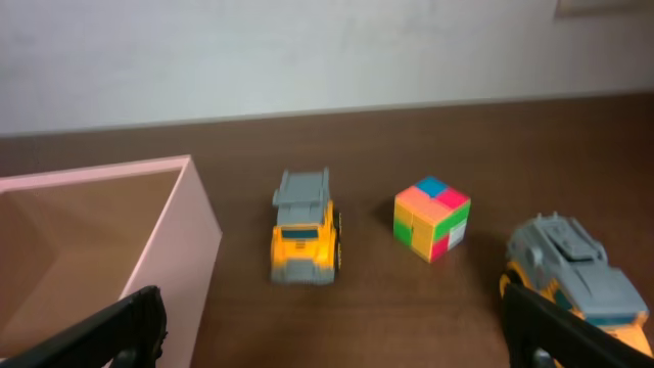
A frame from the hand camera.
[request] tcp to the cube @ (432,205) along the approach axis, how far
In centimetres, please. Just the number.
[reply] 19.5
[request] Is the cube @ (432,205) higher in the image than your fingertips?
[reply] yes
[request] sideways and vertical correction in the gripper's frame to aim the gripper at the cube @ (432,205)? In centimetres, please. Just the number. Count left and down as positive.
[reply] [-9.8, 7.3]
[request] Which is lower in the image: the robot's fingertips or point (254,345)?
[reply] point (254,345)
